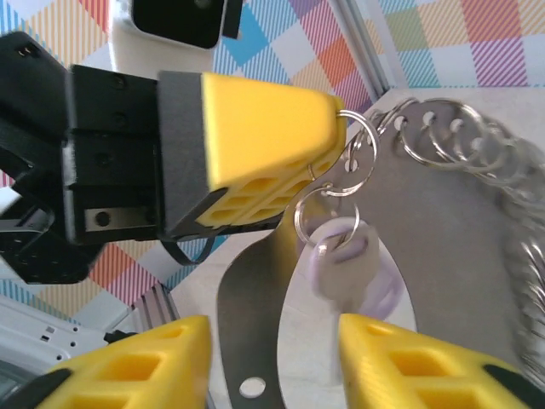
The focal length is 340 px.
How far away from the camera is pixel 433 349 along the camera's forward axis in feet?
0.228

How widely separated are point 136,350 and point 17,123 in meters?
0.161

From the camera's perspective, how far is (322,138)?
0.089 metres

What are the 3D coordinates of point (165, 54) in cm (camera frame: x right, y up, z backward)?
(-4.5, 6.6, -14.4)

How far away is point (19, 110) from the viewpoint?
0.170 metres

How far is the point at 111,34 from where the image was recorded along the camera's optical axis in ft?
0.459

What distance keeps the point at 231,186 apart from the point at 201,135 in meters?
0.017

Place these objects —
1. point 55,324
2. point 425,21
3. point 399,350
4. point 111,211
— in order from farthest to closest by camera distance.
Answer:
point 425,21, point 55,324, point 111,211, point 399,350

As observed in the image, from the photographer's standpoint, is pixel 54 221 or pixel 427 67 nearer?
pixel 54 221

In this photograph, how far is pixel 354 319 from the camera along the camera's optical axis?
0.275ft

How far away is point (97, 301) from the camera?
708 millimetres

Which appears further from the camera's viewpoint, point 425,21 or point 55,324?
point 425,21

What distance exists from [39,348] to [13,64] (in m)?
0.327

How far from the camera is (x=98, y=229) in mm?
129

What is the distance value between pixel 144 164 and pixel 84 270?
0.132m

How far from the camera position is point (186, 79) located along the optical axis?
10.2 cm

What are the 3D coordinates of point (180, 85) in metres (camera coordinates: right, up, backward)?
(-0.028, 0.038, -0.105)

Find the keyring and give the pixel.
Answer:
(372, 162)
